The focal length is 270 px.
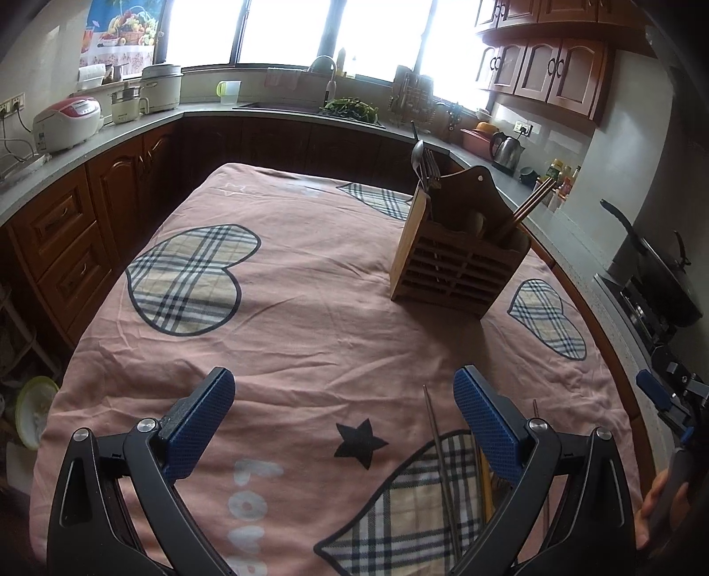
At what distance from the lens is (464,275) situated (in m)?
0.313

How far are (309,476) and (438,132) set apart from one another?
1.882 metres

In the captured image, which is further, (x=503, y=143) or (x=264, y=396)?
(x=503, y=143)

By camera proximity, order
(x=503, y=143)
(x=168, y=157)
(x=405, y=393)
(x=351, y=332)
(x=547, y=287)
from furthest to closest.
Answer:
1. (x=503, y=143)
2. (x=168, y=157)
3. (x=547, y=287)
4. (x=351, y=332)
5. (x=405, y=393)

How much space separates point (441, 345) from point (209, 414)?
0.889ft

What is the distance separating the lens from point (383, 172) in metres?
1.329

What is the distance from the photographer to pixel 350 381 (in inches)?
9.66

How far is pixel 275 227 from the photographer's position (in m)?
0.411

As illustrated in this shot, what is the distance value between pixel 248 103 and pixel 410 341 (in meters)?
1.761

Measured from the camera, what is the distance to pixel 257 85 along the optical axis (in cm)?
139.6

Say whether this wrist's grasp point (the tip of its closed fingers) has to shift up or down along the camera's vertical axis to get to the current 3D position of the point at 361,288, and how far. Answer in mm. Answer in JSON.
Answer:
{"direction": "up", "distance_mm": 37}

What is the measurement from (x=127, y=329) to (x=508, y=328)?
0.490 m

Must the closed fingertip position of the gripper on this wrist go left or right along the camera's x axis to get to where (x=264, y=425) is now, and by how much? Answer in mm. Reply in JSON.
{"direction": "left", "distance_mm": 61}

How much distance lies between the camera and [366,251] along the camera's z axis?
40.8 centimetres

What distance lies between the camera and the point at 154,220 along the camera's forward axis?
1.122 m

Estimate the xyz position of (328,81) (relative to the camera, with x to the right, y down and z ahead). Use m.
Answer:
(-0.081, -1.351, 1.387)

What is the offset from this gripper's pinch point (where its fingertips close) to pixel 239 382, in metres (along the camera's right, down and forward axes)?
(-0.087, 0.045, 0.086)

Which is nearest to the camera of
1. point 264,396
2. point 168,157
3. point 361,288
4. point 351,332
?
point 264,396

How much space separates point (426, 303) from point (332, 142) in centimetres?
116.4

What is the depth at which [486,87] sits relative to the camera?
120.8 centimetres

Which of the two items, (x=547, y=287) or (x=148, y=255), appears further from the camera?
(x=547, y=287)

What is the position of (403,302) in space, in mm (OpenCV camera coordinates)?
(80, 15, 343)

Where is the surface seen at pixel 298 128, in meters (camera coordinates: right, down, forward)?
(-0.210, -0.799, 1.166)

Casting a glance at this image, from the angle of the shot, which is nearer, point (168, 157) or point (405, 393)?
point (405, 393)

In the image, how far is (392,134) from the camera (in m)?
1.182

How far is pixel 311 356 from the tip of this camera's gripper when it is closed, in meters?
0.132

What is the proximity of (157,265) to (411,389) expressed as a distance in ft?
1.115
